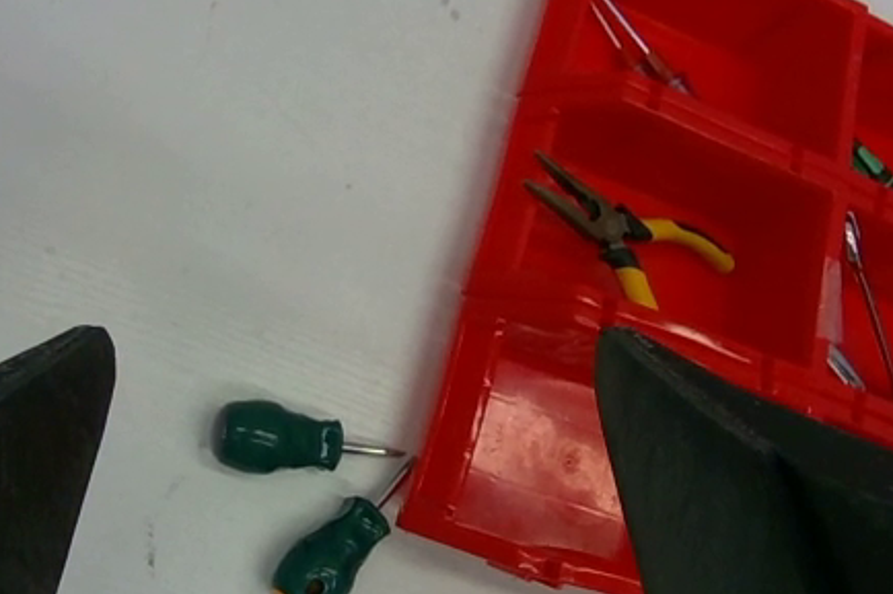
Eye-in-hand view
Question: What is the depth gap between the gripper fingertips and the green-handled screwdriver seen at (315, 578), along the approach direction only, in centimeters? Answer in JSON.
Answer: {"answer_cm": 3.1}

Question: What is the depth gap between the gripper fingertips and the round green knob-handled screwdriver seen at (260, 438), along the approach direction only, in centimeters? Answer in JSON.
Answer: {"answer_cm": 8.2}

Question: Which way should I jog the tool to line it up with the green-handled screwdriver seen at (315, 578), left or right? Answer in JSON.
Answer: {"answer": "left"}

Question: In this picture, the round green knob-handled screwdriver seen at (260, 438) is left of the gripper or right? Answer in JSON.
Answer: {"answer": "left"}

